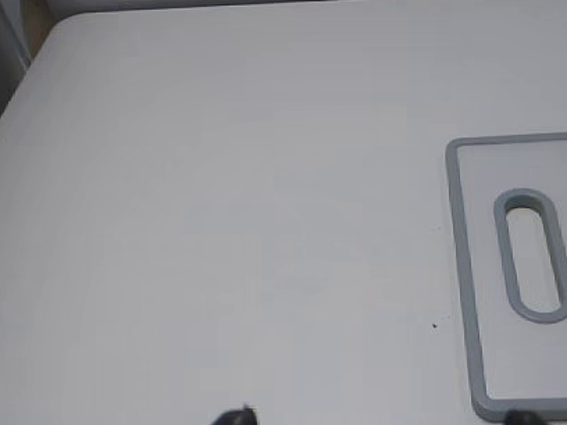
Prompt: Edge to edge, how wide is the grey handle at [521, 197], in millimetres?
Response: Looks like 41 millimetres.

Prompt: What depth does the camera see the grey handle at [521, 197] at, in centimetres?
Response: 47.0 centimetres, roughly.

